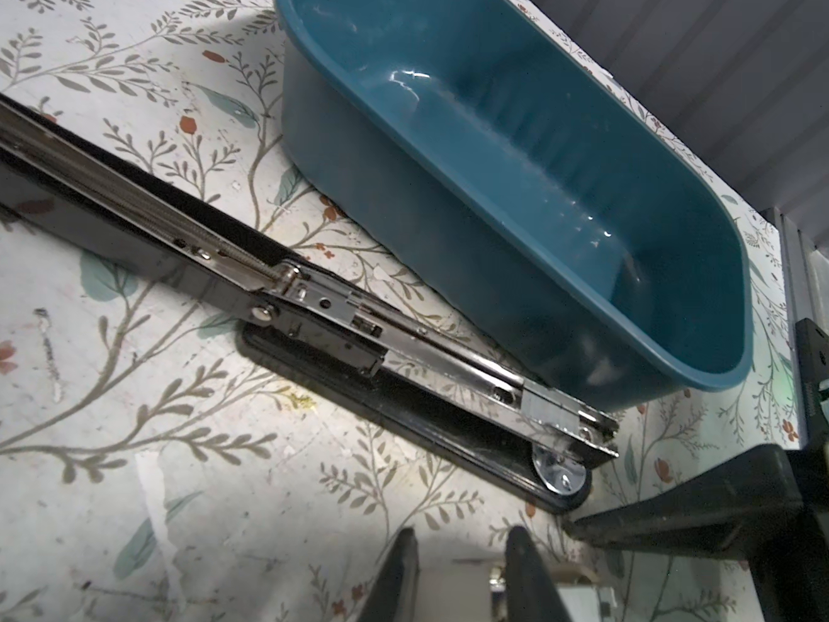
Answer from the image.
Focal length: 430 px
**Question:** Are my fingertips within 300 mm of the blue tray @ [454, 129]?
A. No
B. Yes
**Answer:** B

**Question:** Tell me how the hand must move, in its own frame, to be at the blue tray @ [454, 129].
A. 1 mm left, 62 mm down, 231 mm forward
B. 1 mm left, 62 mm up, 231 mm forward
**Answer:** B

